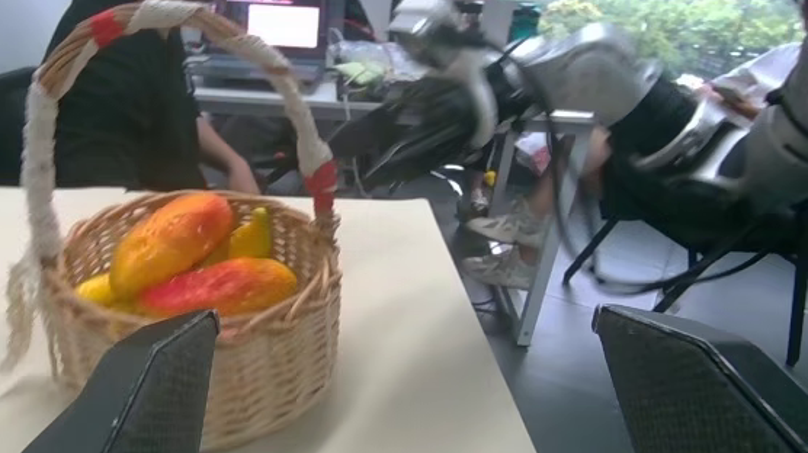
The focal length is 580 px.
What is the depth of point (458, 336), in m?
0.490
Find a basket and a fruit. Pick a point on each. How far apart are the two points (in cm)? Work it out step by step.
Basket: pixel (276, 354), depth ≈ 34.4 cm
Fruit: pixel (179, 235), depth ≈ 40.0 cm
Gap across the image ≈ 10.6 cm
Depth gap = 40.0 − 34.4 = 5.6 cm
Total distance = √(gap across the image² + depth gap²) = √(10.6² + 5.6²) = 12.0 cm
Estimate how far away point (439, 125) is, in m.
0.377
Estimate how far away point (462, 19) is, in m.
0.394
